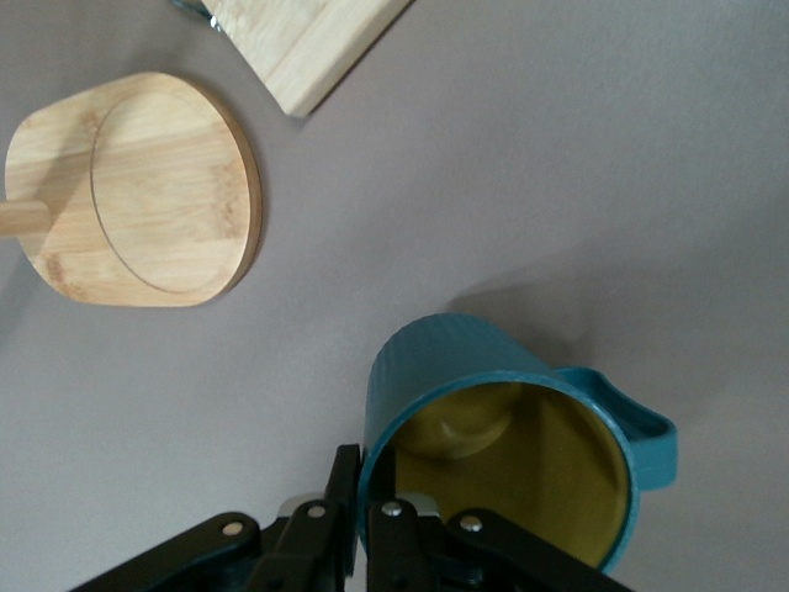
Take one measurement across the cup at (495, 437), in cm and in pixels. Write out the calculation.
True size ~ 10.7 cm
Endpoints: (365, 422), (676, 459)
Apparent size = sqrt((676 - 365)**2 + (459 - 422)**2) = 313 px
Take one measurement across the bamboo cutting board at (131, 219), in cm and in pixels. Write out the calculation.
True size ~ 15.0 cm
Endpoints: (131, 77), (131, 305)
Apparent size = 305 - 77 = 228 px
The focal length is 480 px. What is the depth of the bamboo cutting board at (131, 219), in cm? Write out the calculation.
Depth = focal length * true size / apparent size = 480 * 15.0 / 228 = 31.6 cm
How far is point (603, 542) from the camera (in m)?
0.151
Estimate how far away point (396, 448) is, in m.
0.226
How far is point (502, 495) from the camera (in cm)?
19.8
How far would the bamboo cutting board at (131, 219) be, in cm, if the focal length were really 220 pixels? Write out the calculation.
Depth = focal length * true size / apparent size = 220 * 15.0 / 228 = 14.5 cm
